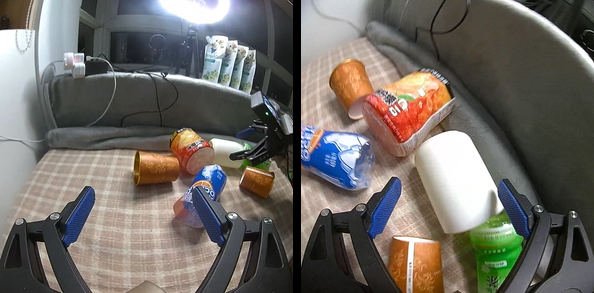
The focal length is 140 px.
- I'd like the distance from the camera to the grey blanket @ (x=146, y=106). (in inches) A rough figure will do. Don't use digits.
- Fourteen inches.
- Range to the power strip @ (x=87, y=66)? (in inches) A rough figure will do. Don't use digits.
- Twelve inches.
- For this image, is the camera closer to the checked cloth @ (x=109, y=216) or not, when compared with the red cup @ (x=191, y=150)? True or false?
- True.
- Depth to point (x=63, y=102), please. (in inches) A rough figure will do. Don't use digits.
- Fourteen inches.
- When you look at this picture and think about how far things are from the camera, which would you say is nearer, point (x=205, y=206) or the blue cup @ (x=214, y=178)?
- Point (x=205, y=206).
- Give me the depth of point (x=97, y=224). (in inches) A rough figure will do. Don't use digits.
- Eight inches.
- Would you say point (x=125, y=45) sits under 70 inches away from the camera? True or false?
- True.
